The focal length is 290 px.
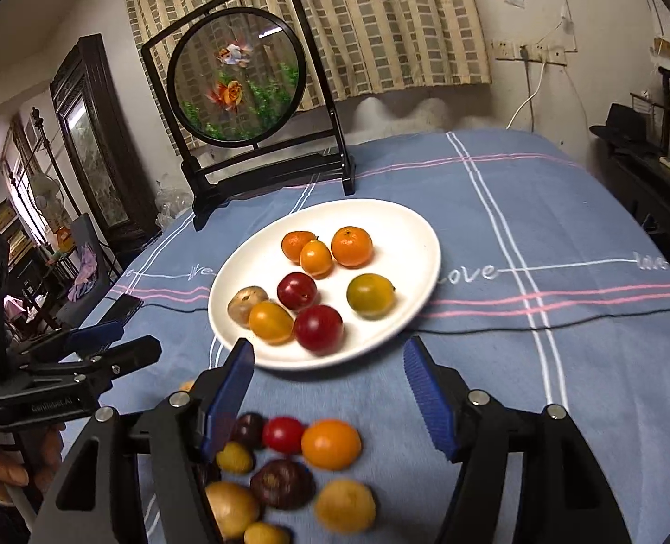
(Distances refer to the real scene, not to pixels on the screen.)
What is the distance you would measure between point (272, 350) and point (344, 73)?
1031 mm

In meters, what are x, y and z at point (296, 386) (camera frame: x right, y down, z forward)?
(-0.033, 0.097, 0.226)

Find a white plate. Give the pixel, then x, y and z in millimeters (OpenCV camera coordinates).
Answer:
(409, 236), at (83, -39, 308)

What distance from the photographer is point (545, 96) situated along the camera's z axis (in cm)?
73.0

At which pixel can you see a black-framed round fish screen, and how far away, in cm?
[235, 76], 42.5 cm

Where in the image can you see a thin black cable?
(564, 325)

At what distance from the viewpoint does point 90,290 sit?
1.434 m

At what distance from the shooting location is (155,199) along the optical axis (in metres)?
1.442

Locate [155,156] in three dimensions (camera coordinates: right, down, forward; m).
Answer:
(-1.033, -0.664, 1.311)

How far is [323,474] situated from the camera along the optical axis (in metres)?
0.162

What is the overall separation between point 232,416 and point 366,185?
454mm

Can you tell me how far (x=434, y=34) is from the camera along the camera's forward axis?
63.6 cm

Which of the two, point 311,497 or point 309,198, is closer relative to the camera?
point 311,497

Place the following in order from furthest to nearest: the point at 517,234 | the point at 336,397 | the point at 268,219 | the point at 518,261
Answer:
the point at 268,219 > the point at 517,234 > the point at 518,261 > the point at 336,397

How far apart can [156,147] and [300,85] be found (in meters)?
1.318

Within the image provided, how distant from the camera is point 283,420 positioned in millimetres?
180

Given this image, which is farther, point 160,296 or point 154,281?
point 154,281

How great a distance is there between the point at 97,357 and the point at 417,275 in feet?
0.870

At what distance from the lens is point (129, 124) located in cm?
116.4

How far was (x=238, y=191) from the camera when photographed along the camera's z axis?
58.3 centimetres
